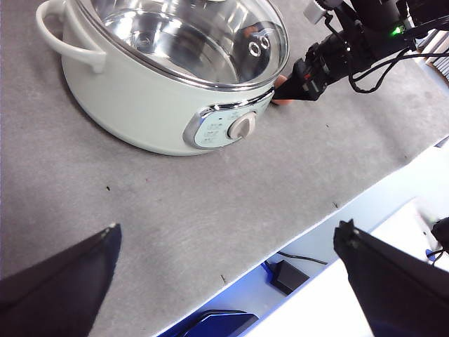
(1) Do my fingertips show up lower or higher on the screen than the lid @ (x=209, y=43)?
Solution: lower
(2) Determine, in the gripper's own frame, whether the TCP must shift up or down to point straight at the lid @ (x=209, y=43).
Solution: up
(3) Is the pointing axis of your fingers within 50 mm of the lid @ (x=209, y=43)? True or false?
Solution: false
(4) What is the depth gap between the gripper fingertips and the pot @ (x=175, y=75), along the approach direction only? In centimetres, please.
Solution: 17.5 cm
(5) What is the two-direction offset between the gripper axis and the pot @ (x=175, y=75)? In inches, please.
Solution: left 1.9 in and up 2.0 in
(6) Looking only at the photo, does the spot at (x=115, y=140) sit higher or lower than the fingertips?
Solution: higher
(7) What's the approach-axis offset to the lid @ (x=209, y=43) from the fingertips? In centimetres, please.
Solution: 37.6 cm
